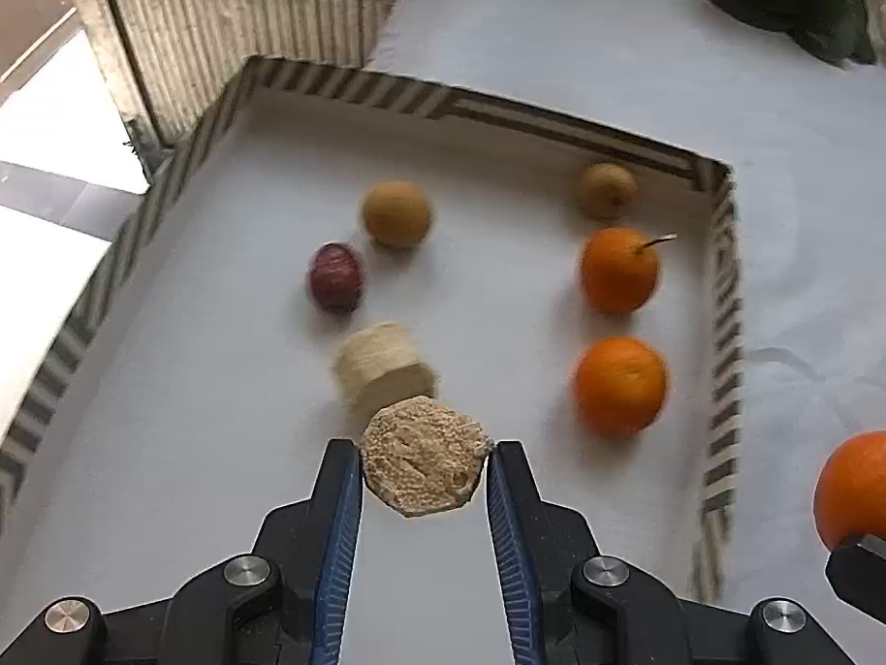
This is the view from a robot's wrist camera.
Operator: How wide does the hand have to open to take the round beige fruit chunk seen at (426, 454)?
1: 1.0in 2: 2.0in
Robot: 1: 1.0in
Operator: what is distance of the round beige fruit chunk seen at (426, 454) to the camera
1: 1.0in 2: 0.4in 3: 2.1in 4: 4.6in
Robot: 4: 4.6in
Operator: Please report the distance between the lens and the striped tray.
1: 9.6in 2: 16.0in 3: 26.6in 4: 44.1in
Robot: 1: 9.6in
